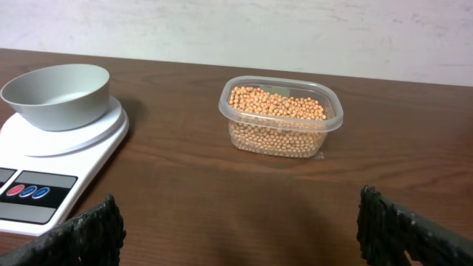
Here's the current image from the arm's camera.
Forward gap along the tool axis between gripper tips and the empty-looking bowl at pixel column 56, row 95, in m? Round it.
0.27 m
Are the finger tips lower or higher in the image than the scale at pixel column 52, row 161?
lower
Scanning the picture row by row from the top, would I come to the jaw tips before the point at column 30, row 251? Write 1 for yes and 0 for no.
1
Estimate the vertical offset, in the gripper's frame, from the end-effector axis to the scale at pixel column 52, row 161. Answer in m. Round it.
0.08 m down
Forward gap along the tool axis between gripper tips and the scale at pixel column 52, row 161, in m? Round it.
0.17 m
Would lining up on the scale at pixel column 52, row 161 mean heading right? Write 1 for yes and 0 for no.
0
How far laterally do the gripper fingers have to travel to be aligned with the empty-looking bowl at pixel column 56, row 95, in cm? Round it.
26 cm to the left
